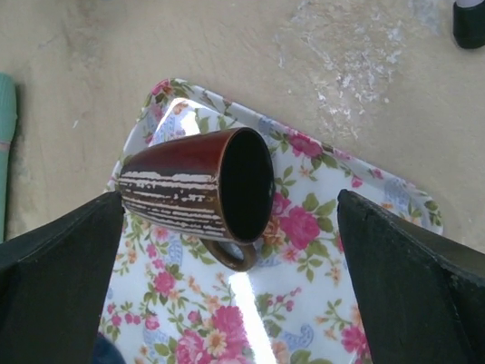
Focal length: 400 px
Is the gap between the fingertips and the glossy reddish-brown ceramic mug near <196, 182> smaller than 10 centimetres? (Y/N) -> Y.
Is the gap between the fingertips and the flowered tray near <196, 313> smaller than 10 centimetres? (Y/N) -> N.
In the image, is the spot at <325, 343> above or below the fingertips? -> Below.
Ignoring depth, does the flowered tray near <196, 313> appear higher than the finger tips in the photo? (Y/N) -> N.
